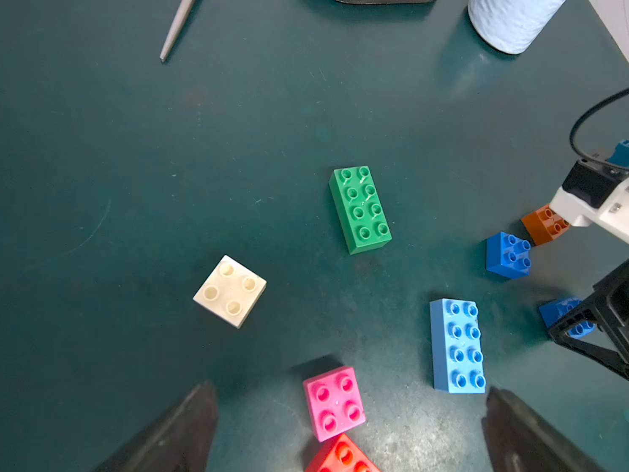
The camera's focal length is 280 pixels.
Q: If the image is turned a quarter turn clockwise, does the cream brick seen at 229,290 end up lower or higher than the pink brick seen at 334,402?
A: higher
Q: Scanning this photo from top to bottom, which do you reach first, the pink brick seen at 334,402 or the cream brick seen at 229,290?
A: the cream brick
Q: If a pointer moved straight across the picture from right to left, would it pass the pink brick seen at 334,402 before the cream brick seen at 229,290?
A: yes
